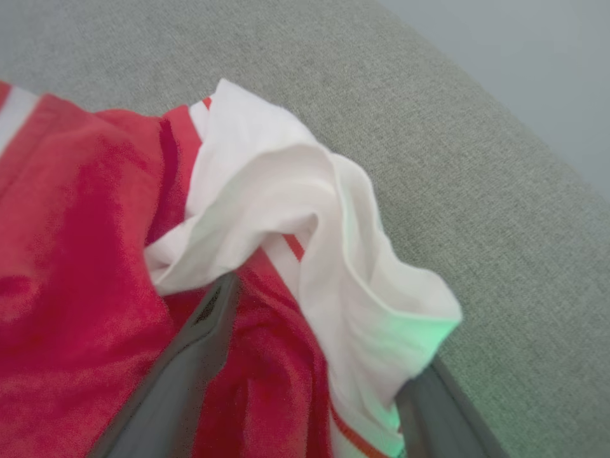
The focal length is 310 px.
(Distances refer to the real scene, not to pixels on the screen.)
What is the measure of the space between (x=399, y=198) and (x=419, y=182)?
0.037ft

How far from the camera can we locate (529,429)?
0.121 meters

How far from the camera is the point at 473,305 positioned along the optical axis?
136 millimetres

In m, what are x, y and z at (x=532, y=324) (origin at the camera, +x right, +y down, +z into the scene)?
(0.096, 0.040, 0.133)

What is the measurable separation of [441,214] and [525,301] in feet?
0.163

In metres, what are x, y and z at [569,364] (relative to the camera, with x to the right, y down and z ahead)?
(0.110, 0.056, 0.130)

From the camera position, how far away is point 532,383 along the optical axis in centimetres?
12.7

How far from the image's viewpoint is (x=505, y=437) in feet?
0.391

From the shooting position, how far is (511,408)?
0.123 meters

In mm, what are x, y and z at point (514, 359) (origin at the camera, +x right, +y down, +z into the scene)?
(86, 54, 130)

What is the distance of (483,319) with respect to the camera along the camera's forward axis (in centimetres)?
13.4

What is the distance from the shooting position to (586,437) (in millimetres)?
120

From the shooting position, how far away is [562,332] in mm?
132

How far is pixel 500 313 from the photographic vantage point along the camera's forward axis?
5.28 inches
